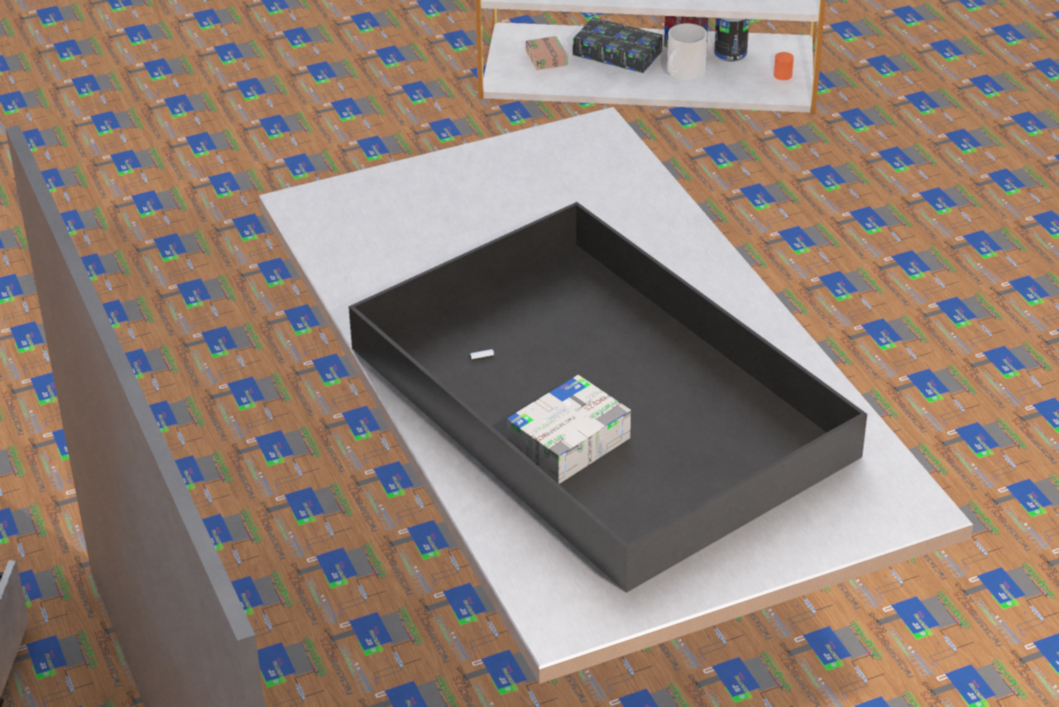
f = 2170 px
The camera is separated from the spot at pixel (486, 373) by 9.7 feet.
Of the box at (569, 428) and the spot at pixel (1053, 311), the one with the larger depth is the spot at pixel (1053, 311).
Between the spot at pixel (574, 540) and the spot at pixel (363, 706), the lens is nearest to the spot at pixel (574, 540).
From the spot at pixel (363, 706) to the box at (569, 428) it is 2.7 feet.
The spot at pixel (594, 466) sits 9.2 feet from the camera.
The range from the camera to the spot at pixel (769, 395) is 9.6 feet.
